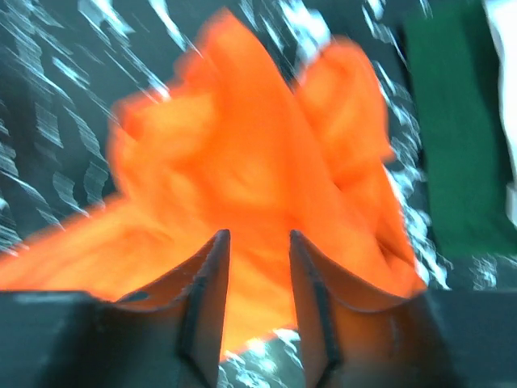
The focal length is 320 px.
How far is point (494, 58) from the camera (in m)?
0.205
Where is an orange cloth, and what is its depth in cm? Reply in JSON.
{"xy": [246, 155], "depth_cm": 22.2}
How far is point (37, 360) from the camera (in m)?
0.030
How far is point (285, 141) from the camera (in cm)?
20.9
